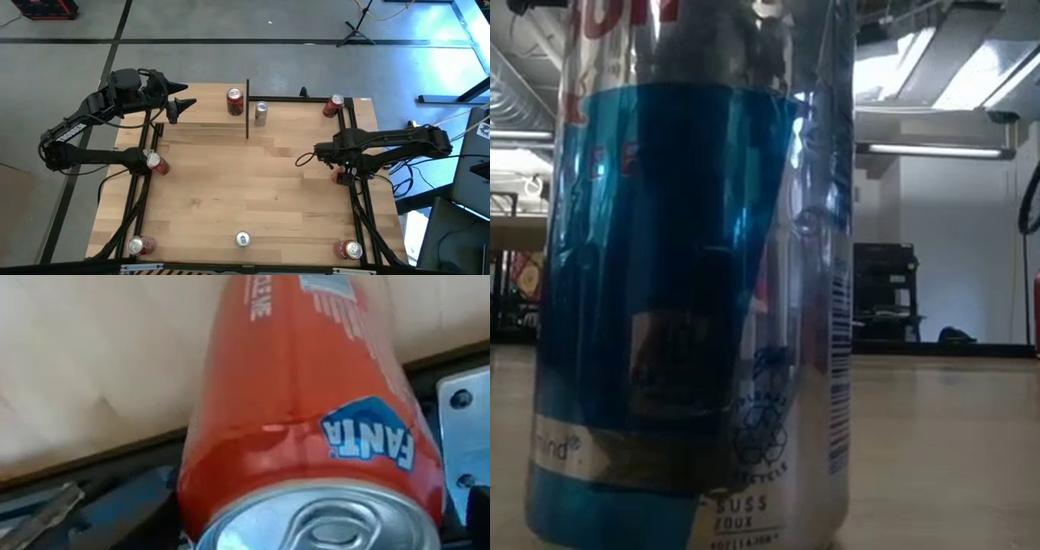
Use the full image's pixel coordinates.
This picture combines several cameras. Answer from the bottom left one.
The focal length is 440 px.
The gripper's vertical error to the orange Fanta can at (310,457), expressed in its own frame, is 24 millimeters up.
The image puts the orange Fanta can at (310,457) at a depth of 83 millimeters.
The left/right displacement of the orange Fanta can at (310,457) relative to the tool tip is 5 millimeters to the left.
